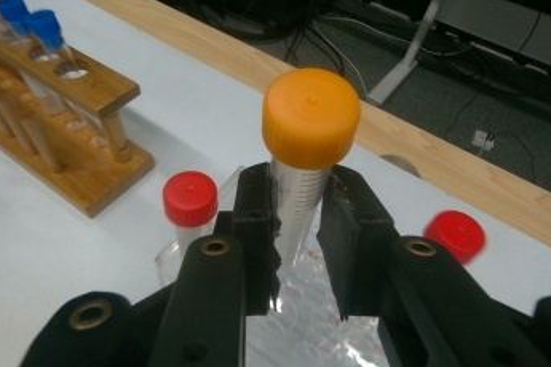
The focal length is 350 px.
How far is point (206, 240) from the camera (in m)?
0.07
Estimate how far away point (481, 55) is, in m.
1.74
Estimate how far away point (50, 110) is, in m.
0.30
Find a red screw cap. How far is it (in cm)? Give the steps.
Pixel: (189, 192)
Endpoints: (190, 171), (190, 227)
Apparent size = 227 - 171 = 56 px
Physical size: about 2.2 cm
Depth = focal length * physical size / apparent size = 350 * 2.2 / 56 = 13.8 cm
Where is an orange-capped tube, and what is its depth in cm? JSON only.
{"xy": [312, 101], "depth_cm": 7.0}
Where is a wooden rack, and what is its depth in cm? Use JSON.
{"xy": [85, 161], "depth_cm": 27.5}
